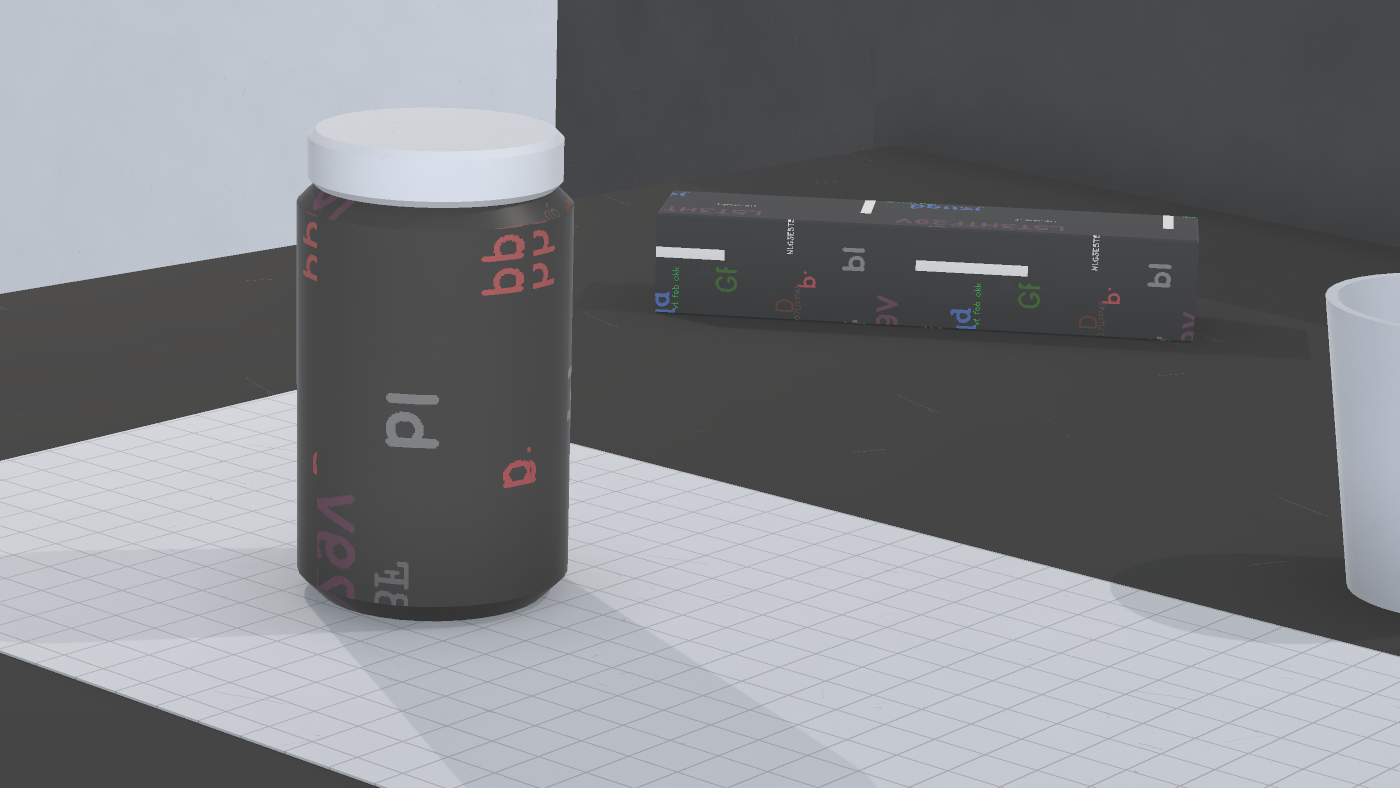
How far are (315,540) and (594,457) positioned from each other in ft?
0.574

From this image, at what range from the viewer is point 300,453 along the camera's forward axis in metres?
0.963

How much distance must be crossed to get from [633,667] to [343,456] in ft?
0.320

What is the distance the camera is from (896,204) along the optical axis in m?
1.331

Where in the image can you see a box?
(927, 265)

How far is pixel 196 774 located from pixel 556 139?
0.207 metres

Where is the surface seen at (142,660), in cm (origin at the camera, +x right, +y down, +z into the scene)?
(-14.4, 6.9, 91.8)

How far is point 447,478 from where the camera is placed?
3.081 feet

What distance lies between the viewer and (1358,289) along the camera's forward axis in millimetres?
1011

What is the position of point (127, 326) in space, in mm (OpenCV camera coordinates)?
(-206, -24, 1272)

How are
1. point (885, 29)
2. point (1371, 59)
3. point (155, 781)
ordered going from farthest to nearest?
1. point (885, 29)
2. point (1371, 59)
3. point (155, 781)

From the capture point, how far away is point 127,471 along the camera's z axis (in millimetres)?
1088

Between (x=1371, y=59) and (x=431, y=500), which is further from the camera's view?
(x=1371, y=59)

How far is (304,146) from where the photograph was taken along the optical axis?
3925 millimetres

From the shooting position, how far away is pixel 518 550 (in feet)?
3.128

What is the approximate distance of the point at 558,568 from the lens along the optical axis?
97.1 cm

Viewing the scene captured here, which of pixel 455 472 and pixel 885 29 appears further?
pixel 885 29

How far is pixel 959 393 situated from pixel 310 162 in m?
0.334
